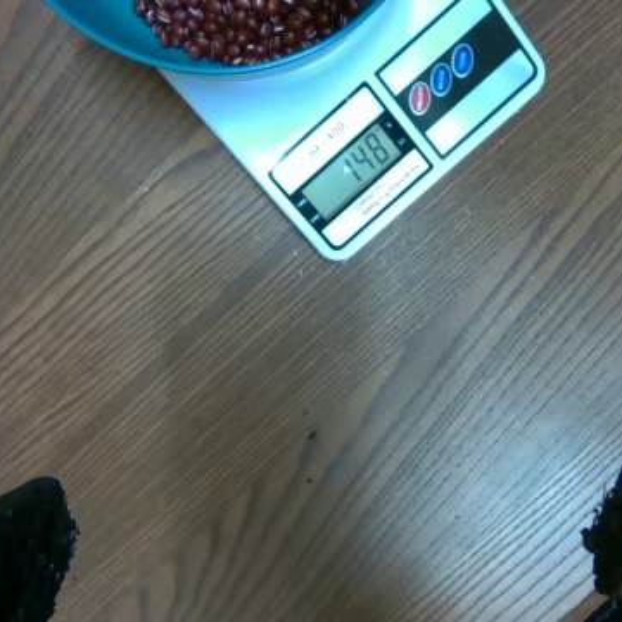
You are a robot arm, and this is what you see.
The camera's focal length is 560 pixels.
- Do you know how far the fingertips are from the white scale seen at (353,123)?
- 9.0 inches
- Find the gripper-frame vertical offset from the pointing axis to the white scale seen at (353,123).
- up: 1.3 inches
